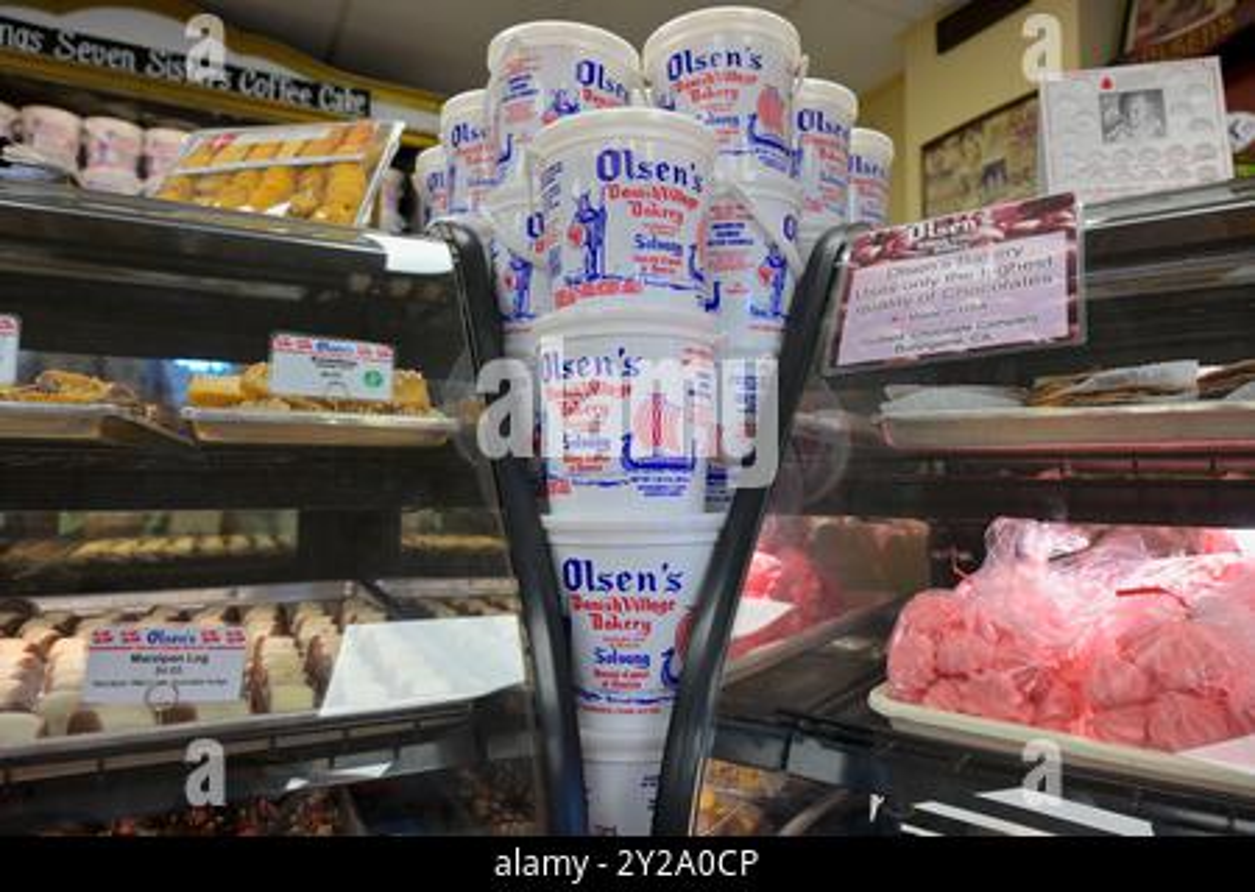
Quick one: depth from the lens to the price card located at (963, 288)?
The depth at the price card located at (963, 288) is 1.20m.

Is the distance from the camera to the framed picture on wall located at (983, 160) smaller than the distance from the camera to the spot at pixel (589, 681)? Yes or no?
no

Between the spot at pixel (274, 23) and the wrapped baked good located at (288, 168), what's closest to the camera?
The nearer to the camera, of the spot at pixel (274, 23) and the wrapped baked good located at (288, 168), is the wrapped baked good located at (288, 168).

